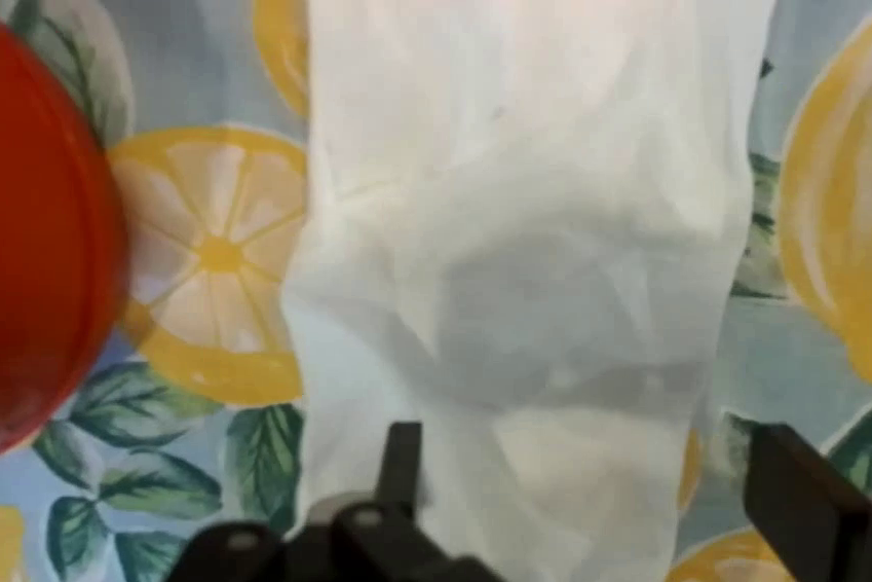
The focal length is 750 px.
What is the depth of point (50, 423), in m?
0.215
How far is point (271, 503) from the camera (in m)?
0.215
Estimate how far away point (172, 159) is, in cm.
18.8
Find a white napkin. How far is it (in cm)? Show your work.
Position in the image: (529, 176)
Opposite edges: (288, 275), (721, 314)
Size in pixels = sqrt((721 - 288)**2 + (314 - 275)**2) = 435 px
Physical size ~ 10.1 cm
Distance = focal length * physical size / size in pixels = 750 * 10.1 / 435 = 17.4 cm
